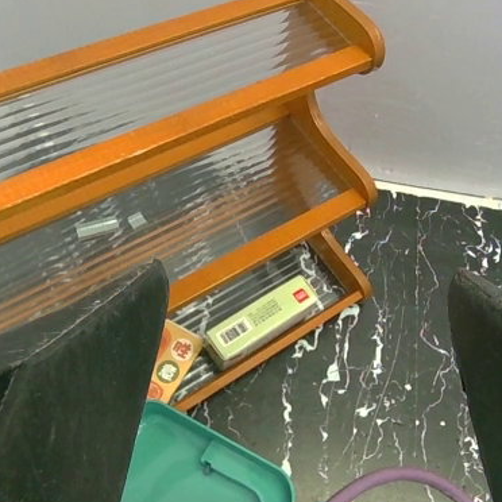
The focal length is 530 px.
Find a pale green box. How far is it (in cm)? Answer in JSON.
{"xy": [261, 317], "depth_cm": 51.3}
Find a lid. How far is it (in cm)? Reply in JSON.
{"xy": [193, 485], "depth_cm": 41.0}
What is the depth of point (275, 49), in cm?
39.1
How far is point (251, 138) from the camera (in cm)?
52.3
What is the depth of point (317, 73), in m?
0.375
